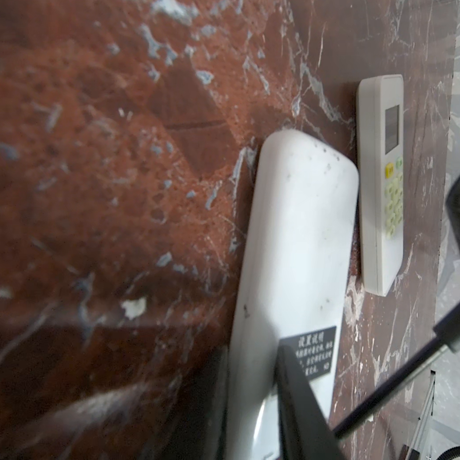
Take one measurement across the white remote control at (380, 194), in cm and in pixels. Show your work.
Real span ≈ 12.6 cm
Edges: (379, 76), (382, 295)
Span in pixels = √((382 - 379)² + (295 - 76)²) = 219 px
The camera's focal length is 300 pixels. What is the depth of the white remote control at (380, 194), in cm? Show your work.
Depth = focal length × real span / span in pixels = 300 × 12.6 / 219 = 17.3 cm
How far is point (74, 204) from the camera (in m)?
0.062
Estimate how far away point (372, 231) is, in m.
0.186
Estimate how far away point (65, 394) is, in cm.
6.2
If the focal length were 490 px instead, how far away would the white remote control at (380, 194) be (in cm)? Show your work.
Depth = focal length × real span / span in pixels = 490 × 12.6 / 219 = 28.2 cm
